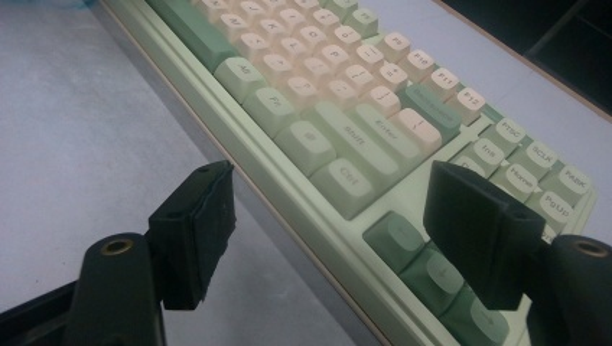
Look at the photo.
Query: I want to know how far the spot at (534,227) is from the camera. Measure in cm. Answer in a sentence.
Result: In this image, the depth of the spot at (534,227) is roughly 6.5 centimeters.
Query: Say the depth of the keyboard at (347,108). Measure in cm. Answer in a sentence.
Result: From where the picture was taken, the keyboard at (347,108) is about 15.2 centimeters away.
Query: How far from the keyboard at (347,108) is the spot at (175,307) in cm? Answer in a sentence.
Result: In the real scene, the spot at (175,307) and the keyboard at (347,108) are separated by 11.5 centimeters, point to point.
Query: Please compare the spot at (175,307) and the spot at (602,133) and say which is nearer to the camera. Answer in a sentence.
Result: Looking at the spot at (175,307) and the spot at (602,133), the camera sits closer to the spot at (175,307).
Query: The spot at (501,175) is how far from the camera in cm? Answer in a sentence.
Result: From the lens, the spot at (501,175) is about 14.9 centimeters away.
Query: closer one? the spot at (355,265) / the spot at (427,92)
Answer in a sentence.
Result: Of the spot at (355,265) and the spot at (427,92), nearest the camera position is the spot at (355,265).
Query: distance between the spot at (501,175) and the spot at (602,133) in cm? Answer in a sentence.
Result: The direct distance between the spot at (501,175) and the spot at (602,133) works out to 25.2 centimeters.
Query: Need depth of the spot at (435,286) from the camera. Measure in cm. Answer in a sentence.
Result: Looking through the camera, the spot at (435,286) is about 10.5 centimeters away.
